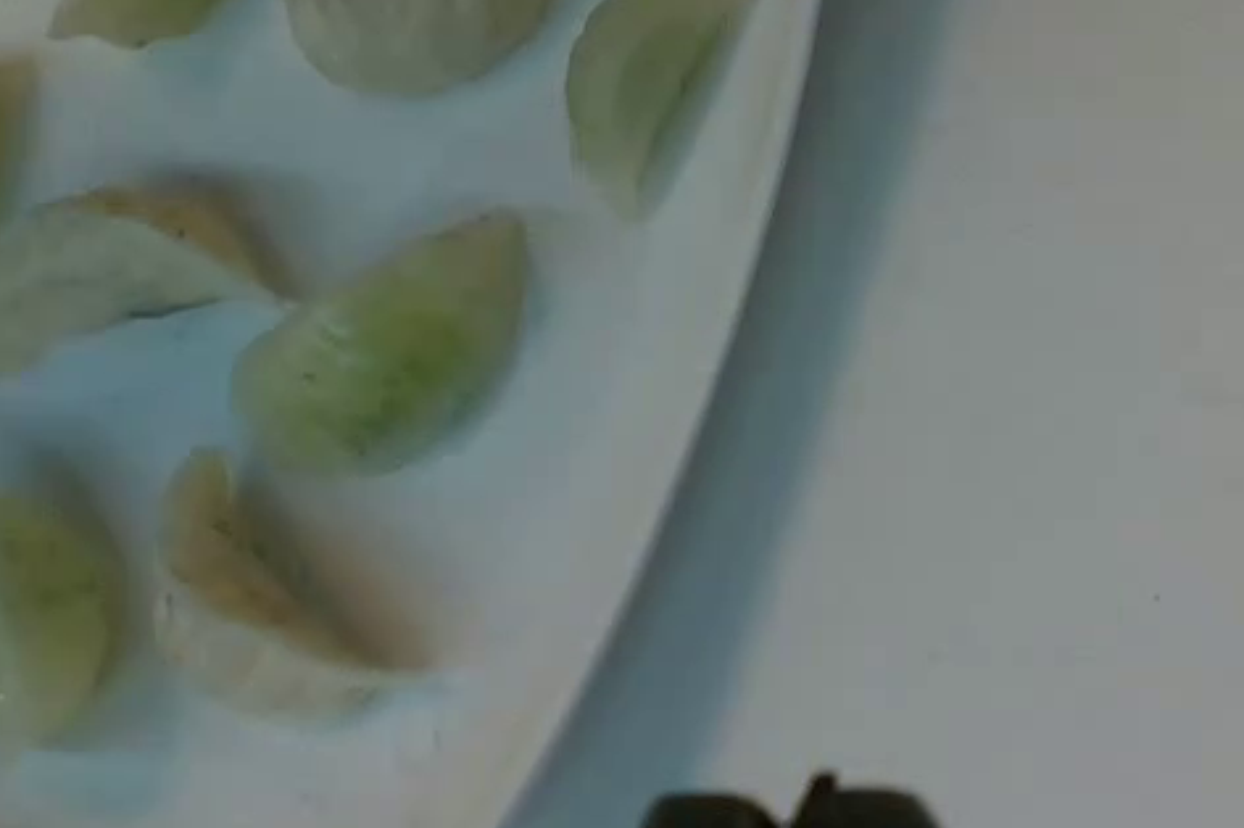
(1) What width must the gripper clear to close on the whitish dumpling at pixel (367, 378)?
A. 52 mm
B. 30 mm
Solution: B
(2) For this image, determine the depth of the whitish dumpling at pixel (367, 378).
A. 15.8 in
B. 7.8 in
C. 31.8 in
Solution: A
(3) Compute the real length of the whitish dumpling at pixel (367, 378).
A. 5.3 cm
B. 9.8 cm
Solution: A
